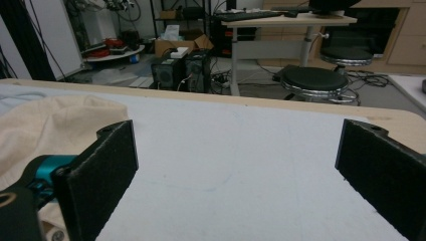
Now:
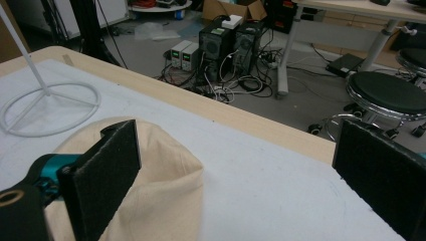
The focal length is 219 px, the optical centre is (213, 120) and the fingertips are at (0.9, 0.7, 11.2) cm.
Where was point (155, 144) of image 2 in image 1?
[90, 102]
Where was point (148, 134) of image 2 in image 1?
[85, 98]
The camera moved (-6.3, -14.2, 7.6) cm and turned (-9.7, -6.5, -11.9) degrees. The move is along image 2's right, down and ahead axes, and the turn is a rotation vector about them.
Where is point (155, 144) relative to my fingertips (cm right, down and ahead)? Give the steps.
Same point in image 1: (90, 102)
Lens distortion: small
Corrected for the turn = (90, 102) rotated by (9.7, 6.5, 11.9) degrees = (127, 44)
Disparity in y = 44 - 144 = -100 px
Pixels from centre = 44 - 120 = -76 px
Depth = (focal length * move down - pixels from centre * move ahead) / disparity = (219 * (-14.2) - (-76) * 7.6) / (-100) = (-3109.8 - (-577.6)) / (-100) = -2532.2 / (-100) = 25.3 cm
Right of the camera = (x - centre x) * depth / focal length = (155 - 213) * 25.3 / 219 = -6.7 cm
Down from the camera = (y - centre y) * depth / focal length = (144 - 120) * 25.3 / 219 = 2.8 cm
From the fingertips = (right, down, depth) - fingertips = (-6.7, 2.8, 25.3) - (0.9, 0.7, 11.2) = (-7.6, 2.1, 14.1) cm
Between the fingers? no
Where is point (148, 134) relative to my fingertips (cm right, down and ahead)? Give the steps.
Same point in image 1: (85, 98)
Lens distortion: small
Corrected for the turn = (85, 98) rotated by (9.7, 6.5, 11.9) degrees = (123, 39)
Disparity in y = 39 - 134 = -95 px
Pixels from centre = 39 - 120 = -81 px
Depth = (focal length * move down - pixels from centre * move ahead) / disparity = (219 * (-14.2) - (-81) * 7.6) / (-95) = (-3109.8 - (-615.6)) / (-95) = -2494.2 / (-95) = 26.3 cm
Right of the camera = (x - centre x) * depth / focal length = (148 - 213) * 26.3 / 219 = -7.8 cm
Down from the camera = (y - centre y) * depth / focal length = (134 - 120) * 26.3 / 219 = 1.7 cm
From the fingertips = (right, down, depth) - fingertips = (-7.8, 1.7, 26.3) - (0.9, 0.7, 11.2) = (-8.7, 1.0, 15.1) cm
Between the fingers? no
